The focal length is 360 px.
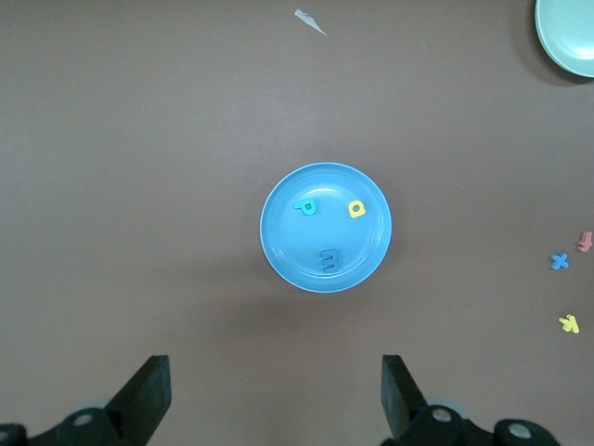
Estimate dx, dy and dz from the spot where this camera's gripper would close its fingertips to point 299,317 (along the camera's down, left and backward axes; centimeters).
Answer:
(8.3, -0.9, -41.7)

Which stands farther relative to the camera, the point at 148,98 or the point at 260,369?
the point at 260,369

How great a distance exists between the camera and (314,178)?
1.774ft

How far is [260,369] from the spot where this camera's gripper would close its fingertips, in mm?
462

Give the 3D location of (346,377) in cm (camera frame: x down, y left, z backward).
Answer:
(25.1, -7.8, -59.8)

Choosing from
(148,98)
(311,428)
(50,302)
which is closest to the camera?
(148,98)

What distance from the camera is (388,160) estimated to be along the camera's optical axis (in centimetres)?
55.3

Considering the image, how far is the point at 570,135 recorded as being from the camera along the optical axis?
0.560 metres

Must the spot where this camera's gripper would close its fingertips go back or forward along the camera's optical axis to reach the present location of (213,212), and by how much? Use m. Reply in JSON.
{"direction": "forward", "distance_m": 0.388}

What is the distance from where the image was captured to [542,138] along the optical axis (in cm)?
55.9

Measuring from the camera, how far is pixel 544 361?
0.612 metres

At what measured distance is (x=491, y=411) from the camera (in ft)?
2.032

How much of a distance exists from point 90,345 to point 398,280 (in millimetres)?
506

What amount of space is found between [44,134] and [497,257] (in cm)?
72.5

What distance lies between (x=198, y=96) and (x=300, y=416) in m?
0.540

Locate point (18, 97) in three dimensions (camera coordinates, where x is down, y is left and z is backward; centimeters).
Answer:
(-18.8, 40.8, -51.7)

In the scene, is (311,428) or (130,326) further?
(311,428)

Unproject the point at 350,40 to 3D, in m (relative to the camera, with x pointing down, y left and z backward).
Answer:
(-0.275, -0.074, -0.526)

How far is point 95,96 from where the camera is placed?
52.2cm

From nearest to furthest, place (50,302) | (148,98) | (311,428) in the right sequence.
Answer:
(148,98) → (50,302) → (311,428)

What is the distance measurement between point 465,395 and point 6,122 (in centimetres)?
84.5

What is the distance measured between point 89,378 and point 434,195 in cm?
62.9

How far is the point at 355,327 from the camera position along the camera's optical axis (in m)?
0.587

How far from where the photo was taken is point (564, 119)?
556 mm

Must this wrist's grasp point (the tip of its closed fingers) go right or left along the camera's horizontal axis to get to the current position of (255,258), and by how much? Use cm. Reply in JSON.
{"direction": "left", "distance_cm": 5.9}

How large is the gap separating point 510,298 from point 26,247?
775 mm
